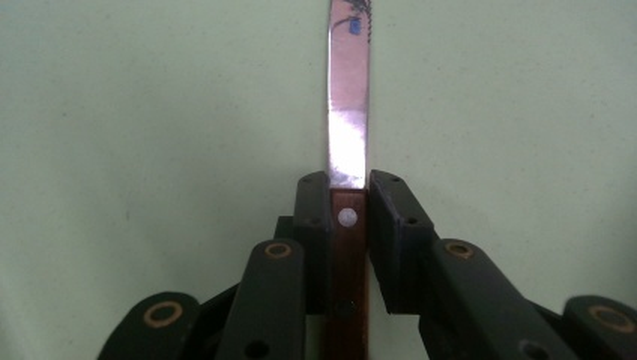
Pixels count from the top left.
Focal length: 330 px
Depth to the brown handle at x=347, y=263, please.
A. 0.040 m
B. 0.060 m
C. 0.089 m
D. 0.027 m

C. 0.089 m

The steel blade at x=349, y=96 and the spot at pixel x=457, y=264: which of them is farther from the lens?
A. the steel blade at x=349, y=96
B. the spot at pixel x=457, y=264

A. the steel blade at x=349, y=96

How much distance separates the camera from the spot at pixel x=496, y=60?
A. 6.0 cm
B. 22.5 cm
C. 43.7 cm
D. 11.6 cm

D. 11.6 cm

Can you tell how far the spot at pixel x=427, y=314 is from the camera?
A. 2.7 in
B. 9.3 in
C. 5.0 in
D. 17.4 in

A. 2.7 in

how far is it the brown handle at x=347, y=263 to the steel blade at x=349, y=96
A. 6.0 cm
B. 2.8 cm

A. 6.0 cm

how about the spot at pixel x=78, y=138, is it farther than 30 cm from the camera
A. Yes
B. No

B. No

